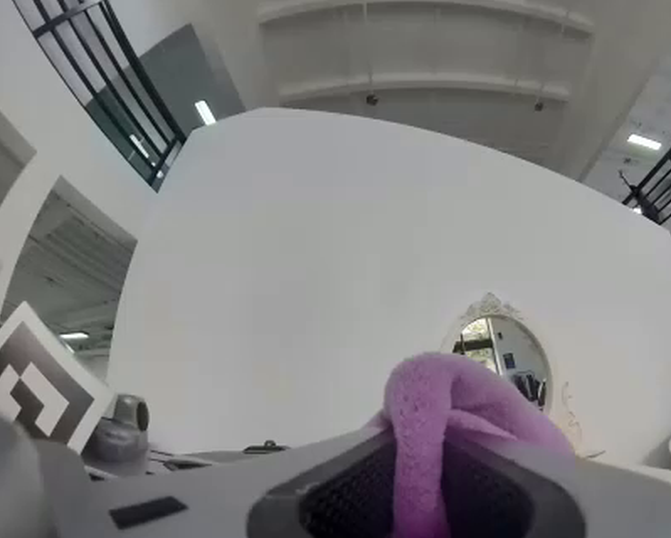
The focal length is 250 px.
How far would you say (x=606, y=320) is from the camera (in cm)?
73.1

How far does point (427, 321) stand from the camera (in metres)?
0.978

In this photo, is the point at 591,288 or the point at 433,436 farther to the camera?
the point at 591,288

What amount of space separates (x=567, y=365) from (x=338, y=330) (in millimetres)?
1000

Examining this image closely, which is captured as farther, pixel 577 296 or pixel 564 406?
pixel 577 296

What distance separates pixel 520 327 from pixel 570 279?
0.382 m

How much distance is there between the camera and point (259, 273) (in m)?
1.293

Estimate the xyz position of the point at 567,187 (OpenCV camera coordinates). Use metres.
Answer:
(1.387, -0.582, 1.145)

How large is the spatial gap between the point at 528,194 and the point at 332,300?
1.249m

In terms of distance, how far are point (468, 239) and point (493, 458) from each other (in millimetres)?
1229

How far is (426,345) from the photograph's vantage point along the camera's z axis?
934mm

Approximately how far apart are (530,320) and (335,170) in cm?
134.2

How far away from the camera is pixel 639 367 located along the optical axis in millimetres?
573

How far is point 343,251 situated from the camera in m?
1.241

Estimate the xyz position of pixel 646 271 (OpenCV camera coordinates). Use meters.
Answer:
(1.707, -0.063, 0.752)

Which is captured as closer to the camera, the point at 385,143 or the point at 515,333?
the point at 515,333

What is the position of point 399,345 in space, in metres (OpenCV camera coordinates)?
(0.246, 0.306, 0.964)

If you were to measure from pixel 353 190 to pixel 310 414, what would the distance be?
1132 millimetres

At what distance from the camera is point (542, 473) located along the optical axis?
0.041m

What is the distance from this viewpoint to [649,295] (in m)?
0.692

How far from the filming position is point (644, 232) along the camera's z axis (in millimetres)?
856

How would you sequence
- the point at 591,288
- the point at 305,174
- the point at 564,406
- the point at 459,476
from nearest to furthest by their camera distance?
the point at 459,476
the point at 564,406
the point at 591,288
the point at 305,174

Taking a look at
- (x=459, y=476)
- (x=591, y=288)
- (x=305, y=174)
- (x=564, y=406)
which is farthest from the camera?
(x=305, y=174)
